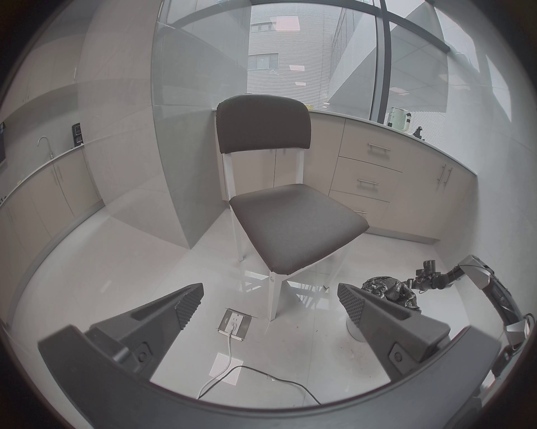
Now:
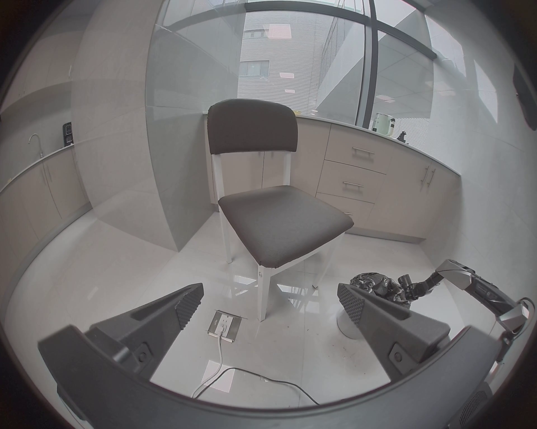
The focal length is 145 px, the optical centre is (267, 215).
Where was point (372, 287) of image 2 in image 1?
[385, 292]
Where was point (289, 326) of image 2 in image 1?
[298, 326]
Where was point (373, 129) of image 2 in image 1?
[389, 124]
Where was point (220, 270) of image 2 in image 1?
[231, 268]
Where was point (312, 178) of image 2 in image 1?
[325, 175]
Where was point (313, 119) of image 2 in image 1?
[326, 114]
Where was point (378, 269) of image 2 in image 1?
[391, 272]
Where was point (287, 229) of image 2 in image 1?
[300, 233]
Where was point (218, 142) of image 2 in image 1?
[228, 140]
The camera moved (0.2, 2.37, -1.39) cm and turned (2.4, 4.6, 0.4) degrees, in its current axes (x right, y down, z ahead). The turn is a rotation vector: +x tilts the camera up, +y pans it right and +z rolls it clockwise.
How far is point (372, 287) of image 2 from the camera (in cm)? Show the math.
Same point in image 1: (385, 292)
Lens distortion: too large to triangulate
Estimated depth ≈ 43.3 cm
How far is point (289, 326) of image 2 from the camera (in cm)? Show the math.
Same point in image 1: (298, 326)
Lens distortion: too large to triangulate
Estimated depth ≈ 53.2 cm
